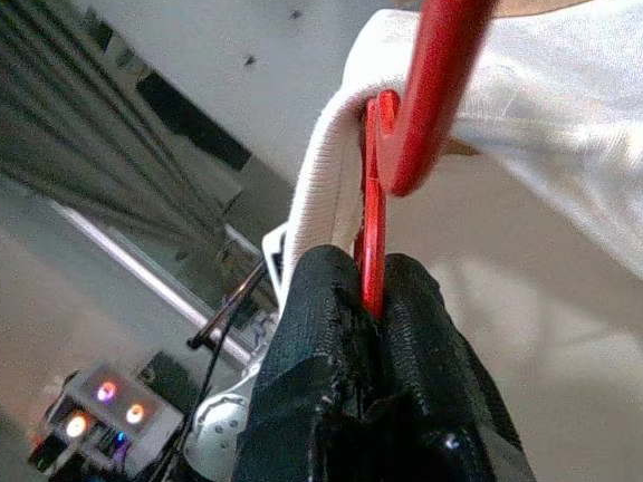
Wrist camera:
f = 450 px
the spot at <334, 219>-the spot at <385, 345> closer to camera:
the spot at <385, 345>
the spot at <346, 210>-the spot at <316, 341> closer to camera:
the spot at <316, 341>
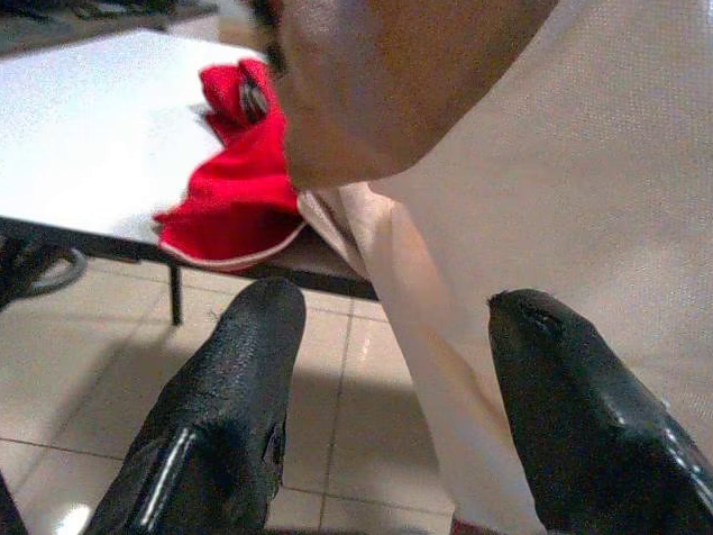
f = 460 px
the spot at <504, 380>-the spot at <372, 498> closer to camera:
the spot at <504, 380>
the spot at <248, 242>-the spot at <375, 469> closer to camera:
the spot at <248, 242>
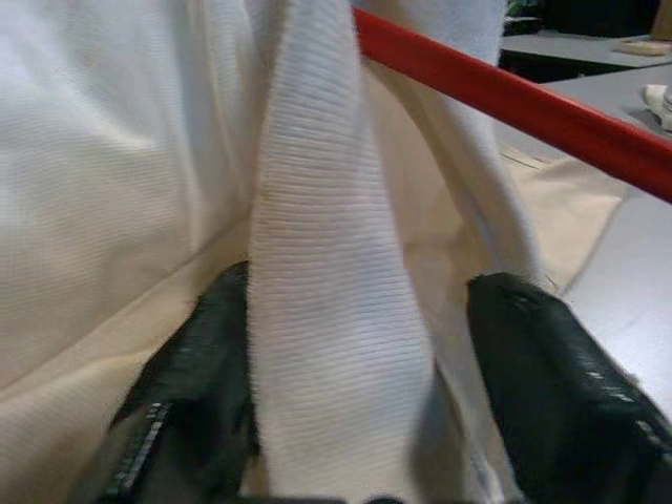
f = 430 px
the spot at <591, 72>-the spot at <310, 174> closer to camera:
the spot at <310, 174>
